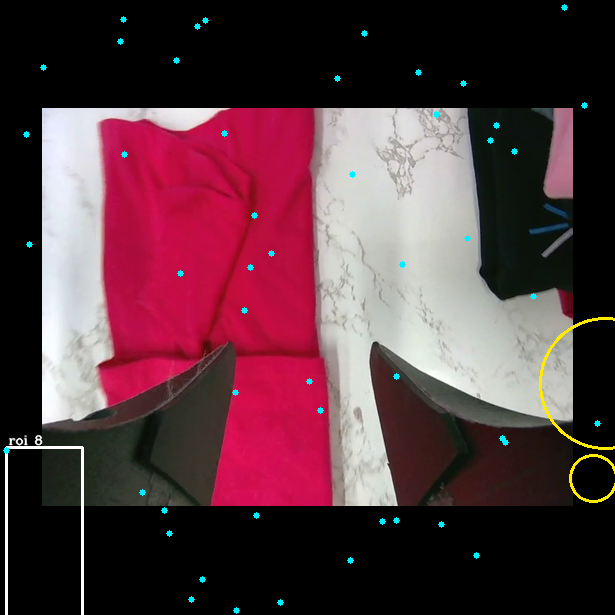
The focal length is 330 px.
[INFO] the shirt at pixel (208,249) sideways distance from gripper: 88 mm to the left
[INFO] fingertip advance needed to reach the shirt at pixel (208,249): 157 mm
